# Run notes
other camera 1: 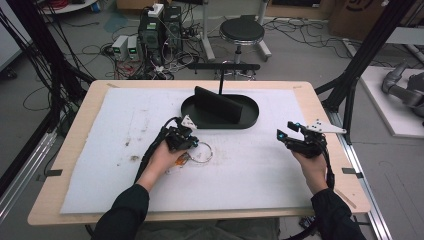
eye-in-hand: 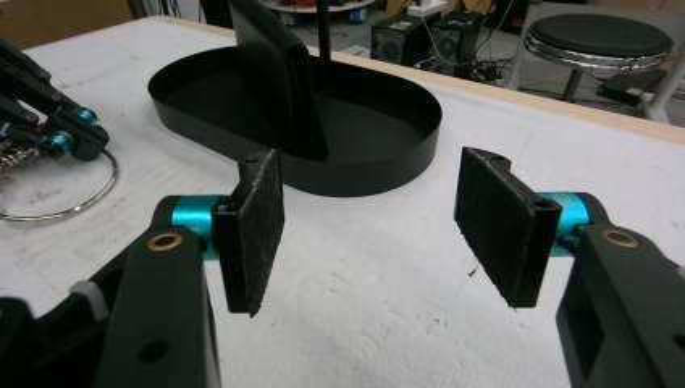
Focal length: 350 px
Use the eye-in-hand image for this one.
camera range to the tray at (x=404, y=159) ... 0.241 m
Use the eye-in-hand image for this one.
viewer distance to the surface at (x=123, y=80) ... 0.421 m
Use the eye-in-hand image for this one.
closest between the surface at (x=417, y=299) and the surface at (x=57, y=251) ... the surface at (x=417, y=299)
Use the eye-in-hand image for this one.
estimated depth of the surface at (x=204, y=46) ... 0.510 m
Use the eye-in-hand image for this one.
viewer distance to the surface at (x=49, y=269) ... 0.209 m
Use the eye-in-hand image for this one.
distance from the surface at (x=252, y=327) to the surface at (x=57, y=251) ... 0.144 m
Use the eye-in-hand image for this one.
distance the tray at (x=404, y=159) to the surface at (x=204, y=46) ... 0.410 m
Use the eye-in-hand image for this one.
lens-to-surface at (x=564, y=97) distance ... 1.000 m
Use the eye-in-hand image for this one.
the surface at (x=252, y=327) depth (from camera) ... 0.178 m
